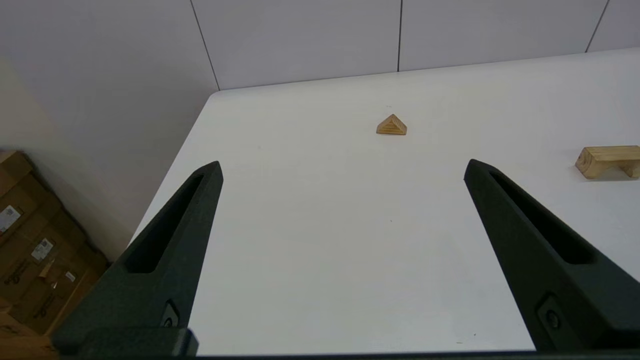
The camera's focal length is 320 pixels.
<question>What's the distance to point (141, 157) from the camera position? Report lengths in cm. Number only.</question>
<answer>85.1</answer>
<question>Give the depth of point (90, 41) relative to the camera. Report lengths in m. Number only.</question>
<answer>0.647</answer>
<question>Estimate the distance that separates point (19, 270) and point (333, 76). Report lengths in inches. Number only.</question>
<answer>39.2</answer>
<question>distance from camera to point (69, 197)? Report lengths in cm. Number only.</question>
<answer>100.6</answer>
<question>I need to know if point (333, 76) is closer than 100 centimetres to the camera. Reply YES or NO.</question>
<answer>YES</answer>
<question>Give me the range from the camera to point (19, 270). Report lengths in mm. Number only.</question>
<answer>882</answer>
